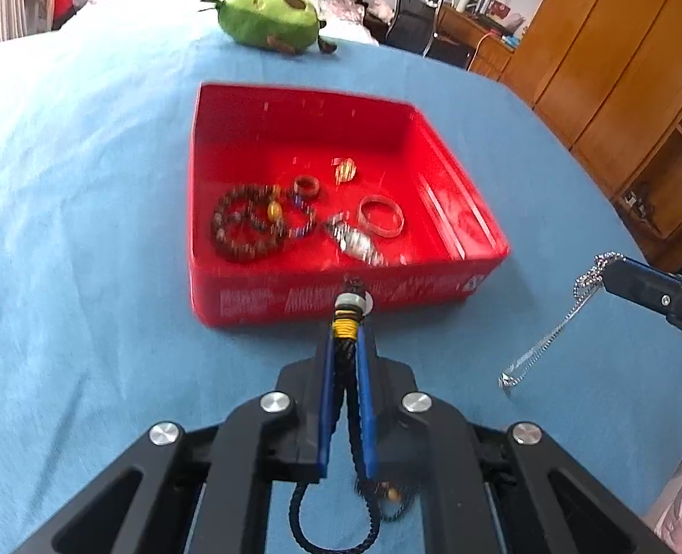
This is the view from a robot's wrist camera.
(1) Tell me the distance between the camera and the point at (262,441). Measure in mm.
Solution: 70 mm
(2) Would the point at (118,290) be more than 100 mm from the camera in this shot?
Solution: yes
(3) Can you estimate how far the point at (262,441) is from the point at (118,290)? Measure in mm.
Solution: 216 mm
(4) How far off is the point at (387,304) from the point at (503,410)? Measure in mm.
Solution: 140 mm
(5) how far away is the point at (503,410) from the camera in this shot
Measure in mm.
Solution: 270 mm
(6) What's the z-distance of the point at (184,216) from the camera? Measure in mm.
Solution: 281 mm
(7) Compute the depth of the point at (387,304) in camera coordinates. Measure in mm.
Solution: 277 mm
